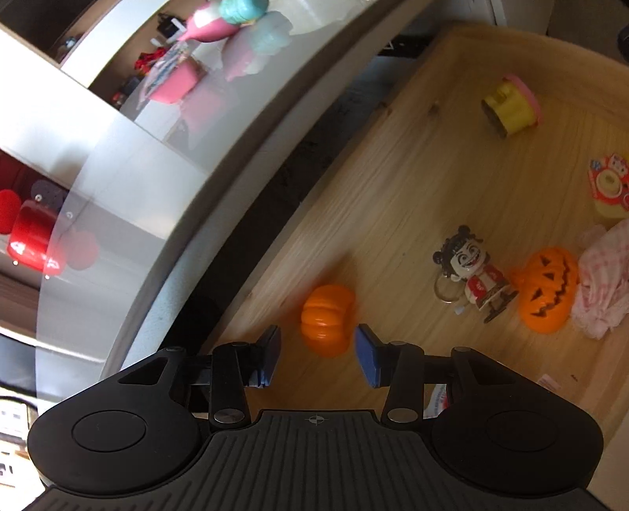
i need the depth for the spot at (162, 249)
About 87 mm.

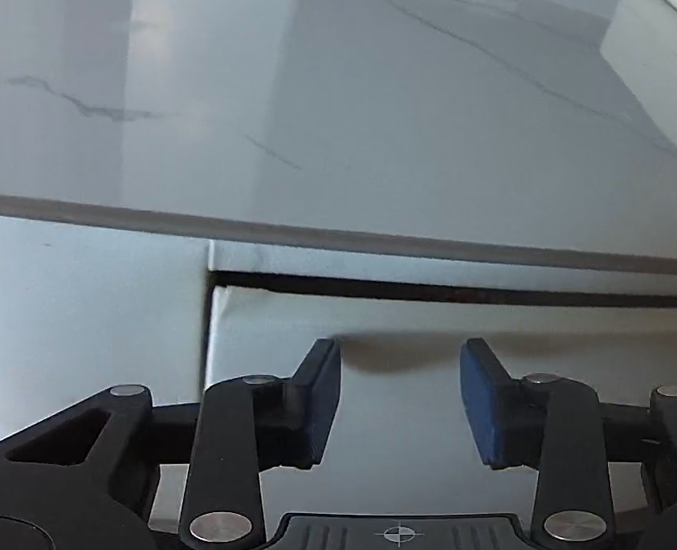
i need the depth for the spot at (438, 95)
About 233 mm.

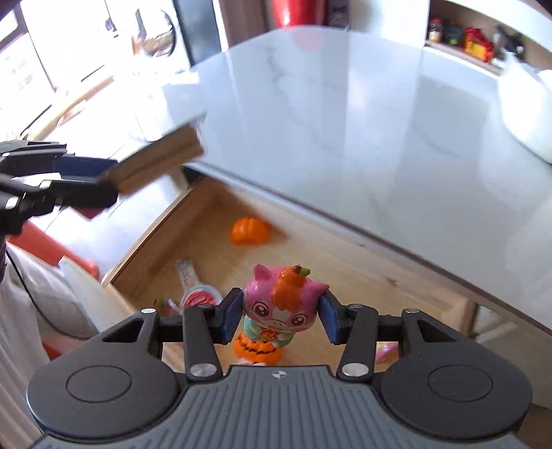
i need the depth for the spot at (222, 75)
About 383 mm.

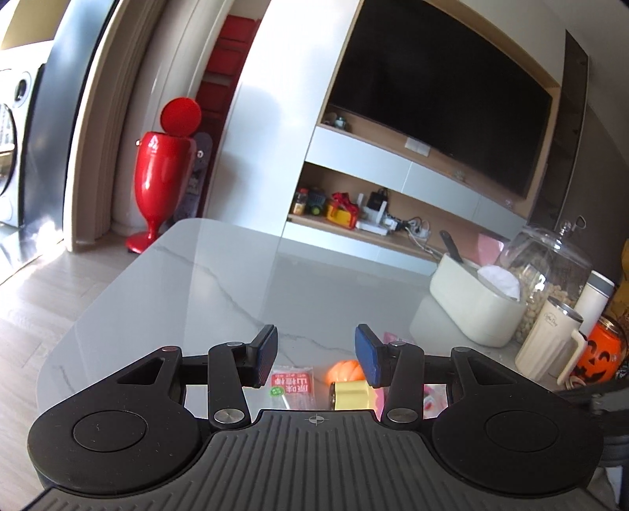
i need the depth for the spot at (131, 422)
About 51 mm.

